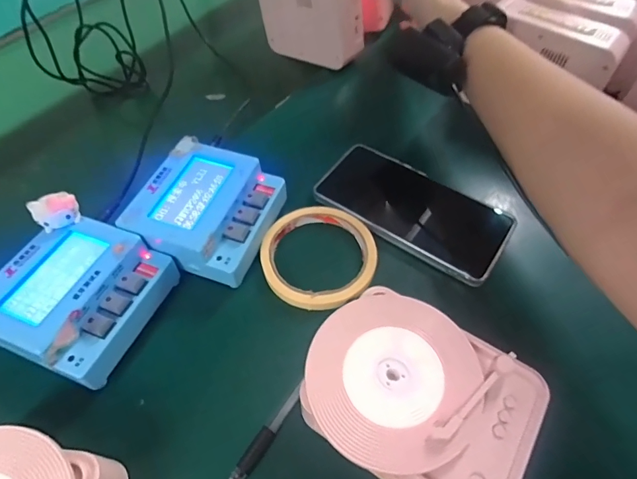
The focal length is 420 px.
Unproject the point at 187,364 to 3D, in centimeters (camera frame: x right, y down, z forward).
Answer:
(-9.5, 9.0, 30.4)

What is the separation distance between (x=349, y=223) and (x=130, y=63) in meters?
0.34

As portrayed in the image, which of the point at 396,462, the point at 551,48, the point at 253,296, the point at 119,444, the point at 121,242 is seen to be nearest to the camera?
the point at 396,462

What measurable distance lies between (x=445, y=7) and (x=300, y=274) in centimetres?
26.1

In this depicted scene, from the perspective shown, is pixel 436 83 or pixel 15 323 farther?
pixel 436 83

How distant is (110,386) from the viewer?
28.8cm

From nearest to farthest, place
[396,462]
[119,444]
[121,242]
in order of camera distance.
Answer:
[396,462]
[119,444]
[121,242]

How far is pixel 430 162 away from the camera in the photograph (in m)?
0.45

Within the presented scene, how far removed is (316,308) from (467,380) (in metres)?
0.12

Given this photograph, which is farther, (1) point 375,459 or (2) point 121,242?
(2) point 121,242

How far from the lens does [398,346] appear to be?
258 mm

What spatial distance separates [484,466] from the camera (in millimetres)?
225

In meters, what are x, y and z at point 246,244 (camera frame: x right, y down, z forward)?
(-0.056, 0.004, 0.326)

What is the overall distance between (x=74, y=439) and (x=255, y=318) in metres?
0.14

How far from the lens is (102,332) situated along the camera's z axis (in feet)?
0.91

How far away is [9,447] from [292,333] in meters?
0.18

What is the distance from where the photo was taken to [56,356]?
0.27 metres

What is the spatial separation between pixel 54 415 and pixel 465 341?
273 millimetres

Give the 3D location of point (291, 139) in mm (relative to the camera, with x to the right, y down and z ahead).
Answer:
(-31, -115, 482)

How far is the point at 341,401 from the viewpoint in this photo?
9.42 inches

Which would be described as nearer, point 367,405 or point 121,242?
point 367,405

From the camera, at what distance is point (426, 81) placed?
33.8 centimetres

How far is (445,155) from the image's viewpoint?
17.26 inches
